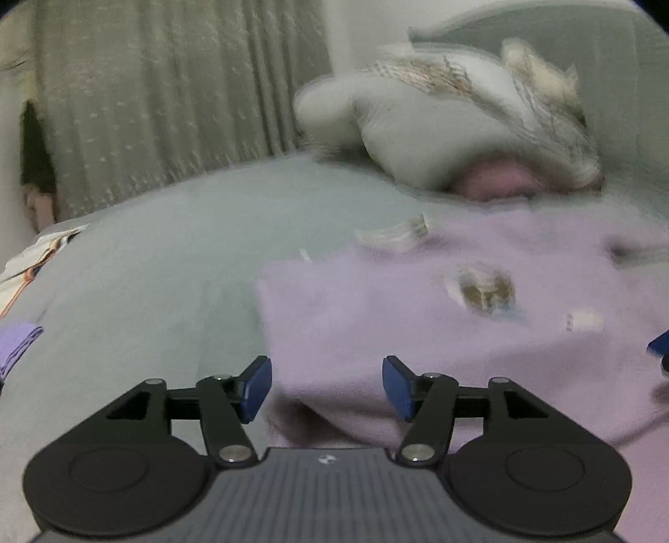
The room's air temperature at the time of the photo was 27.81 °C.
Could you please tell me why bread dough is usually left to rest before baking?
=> Resting gives the yeast time to produce gas, which makes the dough rise and the bread lighter.
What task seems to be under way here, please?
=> It looks as though the gripper is being used to handle or fold a garment on a bed.
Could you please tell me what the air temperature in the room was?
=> The room's air temperature was 27.81 °C.
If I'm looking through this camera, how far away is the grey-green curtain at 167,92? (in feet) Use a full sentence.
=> The scene depth at the grey-green curtain at 167,92 is 5.4 ft.
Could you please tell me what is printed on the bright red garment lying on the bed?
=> The garment on the bed is actually light purple rather than red, and it has a small blurry print that is hard to make out.
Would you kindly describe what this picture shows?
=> A black two-fingered gripper faces a bed where a piece of clothing is spread out, with a heap of pillows or fabric behind it and a curtain in the background.
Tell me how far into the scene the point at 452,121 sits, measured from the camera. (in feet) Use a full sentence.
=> From the viewpoint of this photo, the point at 452,121 is 1.6 ft away.
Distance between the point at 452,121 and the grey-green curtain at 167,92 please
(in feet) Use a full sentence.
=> The point at 452,121 and the grey-green curtain at 167,92 sit about 6.8 ft from each other.
